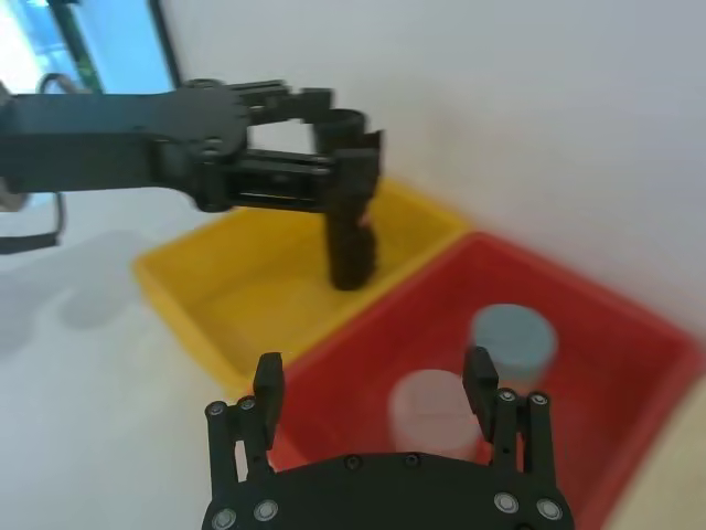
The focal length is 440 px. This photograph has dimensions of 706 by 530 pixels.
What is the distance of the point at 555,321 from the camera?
350 millimetres

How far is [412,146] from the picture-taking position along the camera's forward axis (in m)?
0.42

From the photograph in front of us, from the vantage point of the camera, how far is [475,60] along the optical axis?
331 millimetres

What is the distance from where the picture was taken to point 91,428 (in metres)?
0.34

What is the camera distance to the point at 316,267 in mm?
442

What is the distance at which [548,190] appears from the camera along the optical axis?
337 mm

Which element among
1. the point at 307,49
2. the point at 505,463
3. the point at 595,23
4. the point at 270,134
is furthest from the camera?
the point at 270,134

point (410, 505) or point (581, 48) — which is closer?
point (410, 505)

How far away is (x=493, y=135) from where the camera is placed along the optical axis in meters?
0.35

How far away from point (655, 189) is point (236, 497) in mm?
303

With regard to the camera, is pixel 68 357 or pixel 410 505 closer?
pixel 410 505

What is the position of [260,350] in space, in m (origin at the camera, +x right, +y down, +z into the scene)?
(-0.082, 0.075, 0.378)

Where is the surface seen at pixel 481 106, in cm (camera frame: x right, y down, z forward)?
(10.2, -12.7, 34.7)

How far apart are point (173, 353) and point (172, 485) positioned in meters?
0.11

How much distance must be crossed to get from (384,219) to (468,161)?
0.361 feet

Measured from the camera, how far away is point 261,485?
0.10m

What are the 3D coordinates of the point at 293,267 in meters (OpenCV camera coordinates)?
(-0.063, 0.003, 0.445)

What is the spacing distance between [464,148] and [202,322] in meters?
0.29

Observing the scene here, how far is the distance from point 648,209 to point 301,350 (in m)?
0.25

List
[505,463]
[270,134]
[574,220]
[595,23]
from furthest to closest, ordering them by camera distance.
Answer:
[270,134] > [574,220] > [595,23] > [505,463]

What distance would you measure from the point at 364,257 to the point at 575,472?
0.741 feet

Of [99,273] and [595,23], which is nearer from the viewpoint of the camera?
[595,23]

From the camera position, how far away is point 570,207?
32.9 centimetres
